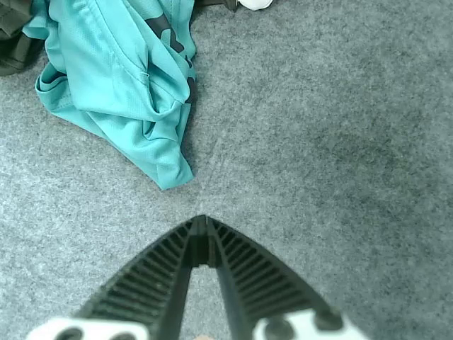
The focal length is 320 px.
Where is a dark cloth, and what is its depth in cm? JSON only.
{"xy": [10, 42], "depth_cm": 25.5}
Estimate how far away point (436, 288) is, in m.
0.265
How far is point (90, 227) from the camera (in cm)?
27.5
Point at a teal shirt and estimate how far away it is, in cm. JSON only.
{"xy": [121, 78], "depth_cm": 23.2}
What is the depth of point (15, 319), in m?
0.277
